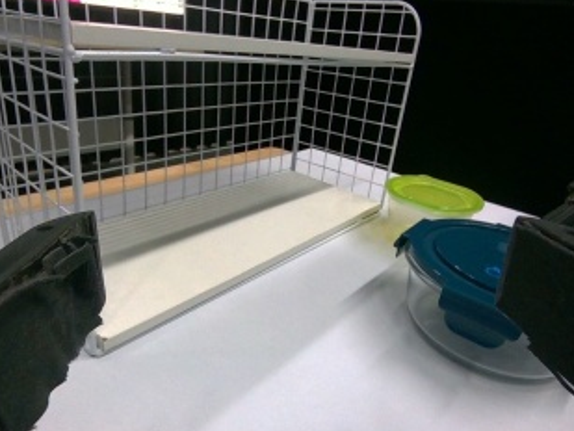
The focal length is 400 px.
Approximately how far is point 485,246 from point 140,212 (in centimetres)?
33.3

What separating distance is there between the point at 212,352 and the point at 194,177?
342mm

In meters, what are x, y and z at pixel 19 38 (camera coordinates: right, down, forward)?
(-0.157, -0.104, 0.225)

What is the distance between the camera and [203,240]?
1.288ft

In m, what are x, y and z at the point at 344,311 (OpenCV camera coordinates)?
(0.048, 0.080, 0.342)

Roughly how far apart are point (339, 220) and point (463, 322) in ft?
0.67

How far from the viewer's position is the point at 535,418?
0.869ft

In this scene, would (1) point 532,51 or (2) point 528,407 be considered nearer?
(2) point 528,407

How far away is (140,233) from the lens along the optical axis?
38.9 centimetres

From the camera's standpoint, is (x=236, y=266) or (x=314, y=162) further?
(x=314, y=162)

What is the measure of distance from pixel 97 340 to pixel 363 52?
33.6 cm

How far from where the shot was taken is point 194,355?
27.3 cm

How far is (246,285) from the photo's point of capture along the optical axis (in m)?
0.36

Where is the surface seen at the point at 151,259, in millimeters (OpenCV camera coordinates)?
(-121, 39, 351)

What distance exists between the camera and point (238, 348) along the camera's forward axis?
0.28 m

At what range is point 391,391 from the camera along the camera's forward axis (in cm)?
27.0

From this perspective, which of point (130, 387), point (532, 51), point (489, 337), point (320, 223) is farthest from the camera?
point (532, 51)

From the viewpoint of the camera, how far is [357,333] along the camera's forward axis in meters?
0.32

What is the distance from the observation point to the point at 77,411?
222 millimetres

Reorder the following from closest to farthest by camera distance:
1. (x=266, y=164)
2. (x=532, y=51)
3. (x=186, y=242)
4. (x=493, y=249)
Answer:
(x=493, y=249), (x=186, y=242), (x=266, y=164), (x=532, y=51)

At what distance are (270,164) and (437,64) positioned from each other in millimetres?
866

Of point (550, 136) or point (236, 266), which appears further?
point (550, 136)

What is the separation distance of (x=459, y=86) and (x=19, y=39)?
4.103ft
